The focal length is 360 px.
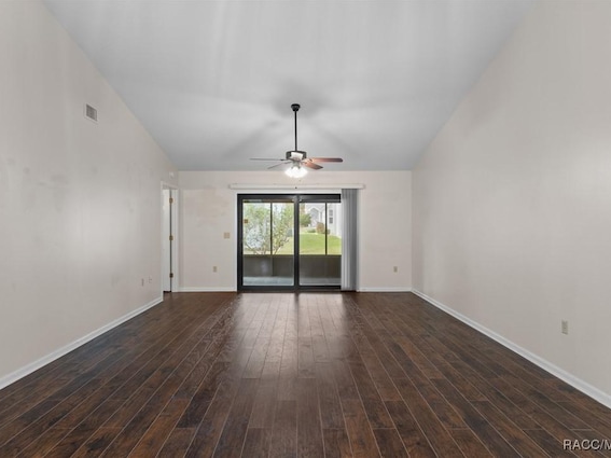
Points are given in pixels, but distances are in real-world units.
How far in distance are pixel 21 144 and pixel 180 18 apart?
74.3 inches

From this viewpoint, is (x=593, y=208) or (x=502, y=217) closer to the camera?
(x=593, y=208)

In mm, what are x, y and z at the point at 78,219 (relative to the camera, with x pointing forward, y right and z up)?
(3798, -2426, 104)

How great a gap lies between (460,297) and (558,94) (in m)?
2.76

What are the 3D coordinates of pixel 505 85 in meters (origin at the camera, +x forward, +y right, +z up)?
(3.86, 2.12, 1.52)

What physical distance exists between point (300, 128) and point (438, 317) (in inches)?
135

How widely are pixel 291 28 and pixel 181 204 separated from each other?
4362mm

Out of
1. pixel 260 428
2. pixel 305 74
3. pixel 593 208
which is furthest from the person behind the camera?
pixel 305 74

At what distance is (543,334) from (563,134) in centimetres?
173

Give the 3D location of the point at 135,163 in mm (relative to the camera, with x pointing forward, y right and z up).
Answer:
(5153, -2458, 948)

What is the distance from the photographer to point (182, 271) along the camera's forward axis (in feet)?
23.2

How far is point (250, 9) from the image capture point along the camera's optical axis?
11.4 ft

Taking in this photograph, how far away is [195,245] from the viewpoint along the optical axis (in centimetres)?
705

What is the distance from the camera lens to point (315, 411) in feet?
7.90

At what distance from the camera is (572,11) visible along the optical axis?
9.57ft

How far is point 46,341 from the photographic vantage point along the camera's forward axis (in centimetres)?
327

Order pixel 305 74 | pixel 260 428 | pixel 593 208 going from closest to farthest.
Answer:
pixel 260 428 → pixel 593 208 → pixel 305 74

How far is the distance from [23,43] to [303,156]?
115 inches

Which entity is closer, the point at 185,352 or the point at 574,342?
the point at 574,342

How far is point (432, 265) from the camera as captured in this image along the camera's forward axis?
603 centimetres

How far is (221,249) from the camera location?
7074 millimetres

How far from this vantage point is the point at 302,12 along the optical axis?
3.51 metres

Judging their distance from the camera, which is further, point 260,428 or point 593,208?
point 593,208
